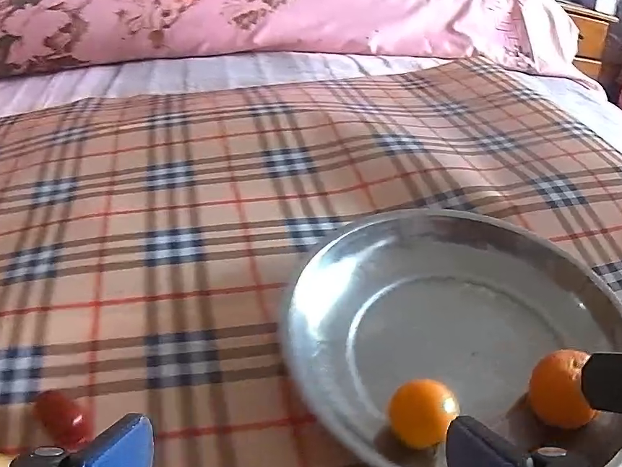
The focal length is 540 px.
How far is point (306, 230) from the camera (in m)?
0.37
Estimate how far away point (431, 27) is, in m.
0.84
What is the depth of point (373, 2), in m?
0.81
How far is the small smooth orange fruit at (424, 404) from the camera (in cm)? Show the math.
True size ~ 3.3 cm
Opposite edges: (404, 446), (437, 381)
Size in the image = sqrt((437 - 404)**2 + (446 - 381)**2) = 73 px
Depth = focal length * true size / size in the image = 540 * 3.3 / 73 = 24.4 cm
